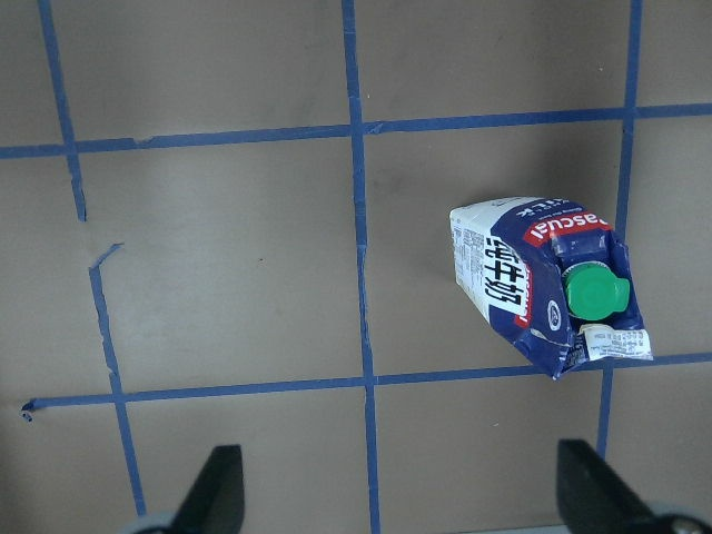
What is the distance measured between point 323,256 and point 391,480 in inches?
9.69

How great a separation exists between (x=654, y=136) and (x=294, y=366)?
38.3 centimetres

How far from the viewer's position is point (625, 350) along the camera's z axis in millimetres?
281

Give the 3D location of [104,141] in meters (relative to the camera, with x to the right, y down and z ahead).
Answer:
(-0.213, -0.105, 0.434)

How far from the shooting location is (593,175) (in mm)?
455

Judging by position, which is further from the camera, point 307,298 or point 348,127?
point 307,298

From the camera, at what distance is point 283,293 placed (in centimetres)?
47.4

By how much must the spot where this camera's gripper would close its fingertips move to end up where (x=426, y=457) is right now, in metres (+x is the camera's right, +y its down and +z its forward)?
(0.058, 0.136, 0.365)

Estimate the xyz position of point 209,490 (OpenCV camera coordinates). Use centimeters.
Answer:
(-3.5, 5.2, 12.0)

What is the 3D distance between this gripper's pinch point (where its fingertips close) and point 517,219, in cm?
21.1

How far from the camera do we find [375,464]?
0.53 m

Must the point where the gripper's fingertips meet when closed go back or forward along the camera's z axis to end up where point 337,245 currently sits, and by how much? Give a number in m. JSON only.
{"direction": "forward", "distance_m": 0.304}

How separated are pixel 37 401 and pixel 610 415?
562 millimetres

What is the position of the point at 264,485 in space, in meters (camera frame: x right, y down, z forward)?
(-0.096, 0.223, 0.528)

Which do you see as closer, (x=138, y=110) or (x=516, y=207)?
(x=516, y=207)

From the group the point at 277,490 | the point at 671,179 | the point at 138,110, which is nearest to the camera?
the point at 138,110

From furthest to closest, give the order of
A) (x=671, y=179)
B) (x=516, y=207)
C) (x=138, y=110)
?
(x=671, y=179), (x=138, y=110), (x=516, y=207)

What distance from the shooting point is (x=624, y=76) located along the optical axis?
0.43 m

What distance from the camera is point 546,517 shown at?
0.55 metres

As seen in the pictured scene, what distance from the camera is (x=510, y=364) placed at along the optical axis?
50.0 centimetres

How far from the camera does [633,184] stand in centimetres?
45.8

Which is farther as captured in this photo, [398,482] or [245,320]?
[398,482]

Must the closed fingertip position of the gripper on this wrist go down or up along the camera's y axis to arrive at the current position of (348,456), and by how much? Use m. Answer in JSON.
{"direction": "down", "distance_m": 0.134}

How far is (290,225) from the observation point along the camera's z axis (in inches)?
18.01

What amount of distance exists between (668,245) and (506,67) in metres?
0.22

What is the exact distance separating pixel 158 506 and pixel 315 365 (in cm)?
22.8

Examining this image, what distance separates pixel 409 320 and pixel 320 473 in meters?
0.19
